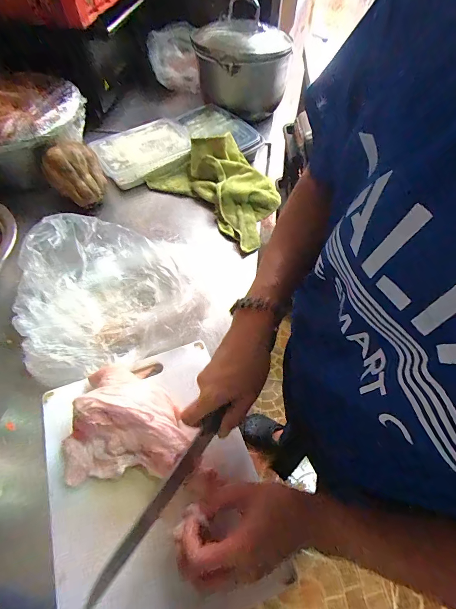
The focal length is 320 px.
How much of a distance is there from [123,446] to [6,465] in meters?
0.239

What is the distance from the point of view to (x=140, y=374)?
0.428 m

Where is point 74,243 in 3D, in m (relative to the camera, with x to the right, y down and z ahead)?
(-0.240, -0.095, 0.494)

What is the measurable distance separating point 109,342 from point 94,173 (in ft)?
1.074

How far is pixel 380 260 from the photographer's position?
19.3 centimetres

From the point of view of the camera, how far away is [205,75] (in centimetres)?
73.0

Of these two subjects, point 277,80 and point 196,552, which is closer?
point 196,552

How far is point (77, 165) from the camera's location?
1.834 feet

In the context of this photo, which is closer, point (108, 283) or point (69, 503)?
point (69, 503)

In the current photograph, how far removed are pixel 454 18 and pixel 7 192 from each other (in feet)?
2.269

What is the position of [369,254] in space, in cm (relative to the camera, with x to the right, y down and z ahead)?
(8.7, -3.1, 19.9)

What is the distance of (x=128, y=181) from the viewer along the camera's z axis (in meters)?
0.634

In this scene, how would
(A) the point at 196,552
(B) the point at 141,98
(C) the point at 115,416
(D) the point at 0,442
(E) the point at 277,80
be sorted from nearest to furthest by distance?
(A) the point at 196,552
(C) the point at 115,416
(D) the point at 0,442
(E) the point at 277,80
(B) the point at 141,98

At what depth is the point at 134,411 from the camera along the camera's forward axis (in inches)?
13.21

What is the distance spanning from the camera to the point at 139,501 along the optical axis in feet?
1.114

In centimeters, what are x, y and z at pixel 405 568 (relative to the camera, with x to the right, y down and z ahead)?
(14.2, 21.0, 26.2)

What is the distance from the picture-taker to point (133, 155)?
637 mm

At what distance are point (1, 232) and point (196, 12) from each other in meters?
1.039

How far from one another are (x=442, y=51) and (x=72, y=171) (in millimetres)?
549

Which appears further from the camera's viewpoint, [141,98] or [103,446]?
[141,98]

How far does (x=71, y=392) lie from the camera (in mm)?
400

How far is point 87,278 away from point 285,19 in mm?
1064

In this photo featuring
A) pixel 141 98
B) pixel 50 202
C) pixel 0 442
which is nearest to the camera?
pixel 0 442
